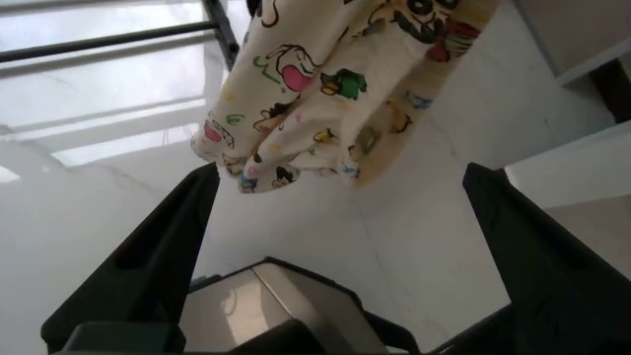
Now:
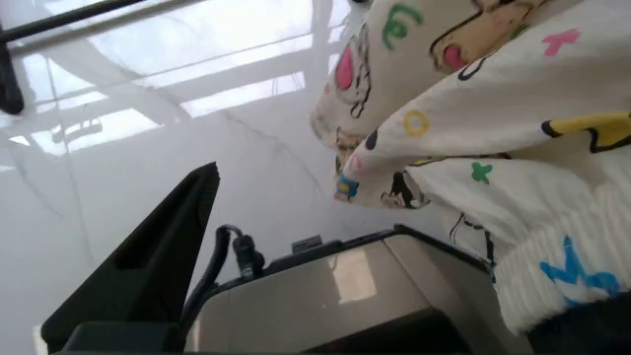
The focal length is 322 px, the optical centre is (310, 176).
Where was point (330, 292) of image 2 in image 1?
[207, 319]
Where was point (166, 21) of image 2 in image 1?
[46, 82]
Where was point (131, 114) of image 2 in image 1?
out of view
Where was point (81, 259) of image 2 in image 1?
out of view
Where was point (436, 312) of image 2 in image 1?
[297, 322]
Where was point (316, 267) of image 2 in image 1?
[195, 299]
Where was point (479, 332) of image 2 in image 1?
[329, 335]
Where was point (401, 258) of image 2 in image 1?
[266, 283]
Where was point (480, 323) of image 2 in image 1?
[329, 328]
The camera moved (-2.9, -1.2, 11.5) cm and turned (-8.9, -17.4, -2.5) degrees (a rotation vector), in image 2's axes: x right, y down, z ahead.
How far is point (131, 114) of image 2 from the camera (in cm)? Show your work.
In image 1: out of view, so can't triangulate
Estimated depth ≈ 61.6 cm
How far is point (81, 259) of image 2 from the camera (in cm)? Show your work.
In image 1: out of view, so can't triangulate
Estimated depth ≈ 58.5 cm
